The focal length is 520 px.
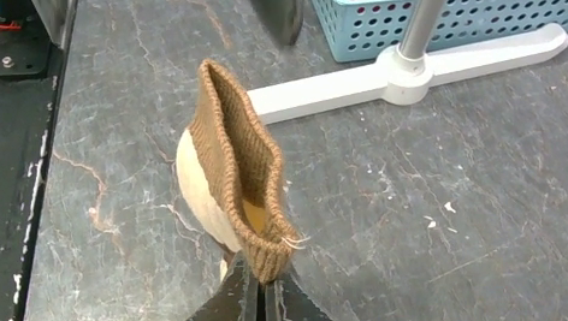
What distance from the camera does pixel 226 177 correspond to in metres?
0.124

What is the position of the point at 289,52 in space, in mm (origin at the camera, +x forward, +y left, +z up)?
(556, -5, 112)

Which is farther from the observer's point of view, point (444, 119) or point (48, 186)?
point (444, 119)

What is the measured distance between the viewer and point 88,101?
0.504 meters

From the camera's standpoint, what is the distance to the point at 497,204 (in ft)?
1.509

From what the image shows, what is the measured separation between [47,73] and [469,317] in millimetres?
451

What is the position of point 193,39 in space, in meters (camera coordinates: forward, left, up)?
(0.562, 0.097, 0.128)

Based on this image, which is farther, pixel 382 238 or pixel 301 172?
pixel 301 172

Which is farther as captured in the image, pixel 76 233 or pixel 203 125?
pixel 76 233

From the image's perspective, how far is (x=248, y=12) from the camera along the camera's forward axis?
590 mm

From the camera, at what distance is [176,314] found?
1.265 ft

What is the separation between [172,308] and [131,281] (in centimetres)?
4.0

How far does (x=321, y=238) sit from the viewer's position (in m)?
0.430

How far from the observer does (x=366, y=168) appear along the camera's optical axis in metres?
0.474

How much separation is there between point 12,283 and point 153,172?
145 millimetres

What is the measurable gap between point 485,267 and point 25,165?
0.404 m

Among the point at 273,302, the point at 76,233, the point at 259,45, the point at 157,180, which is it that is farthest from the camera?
the point at 259,45

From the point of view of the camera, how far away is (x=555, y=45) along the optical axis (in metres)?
0.553

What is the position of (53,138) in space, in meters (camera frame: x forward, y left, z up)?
(0.480, 0.215, 0.020)

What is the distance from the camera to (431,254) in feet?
1.404

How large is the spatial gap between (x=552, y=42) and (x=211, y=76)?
1.706 ft

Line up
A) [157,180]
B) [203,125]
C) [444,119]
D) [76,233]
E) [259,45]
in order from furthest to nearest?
1. [259,45]
2. [444,119]
3. [157,180]
4. [76,233]
5. [203,125]

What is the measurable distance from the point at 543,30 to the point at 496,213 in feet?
0.751
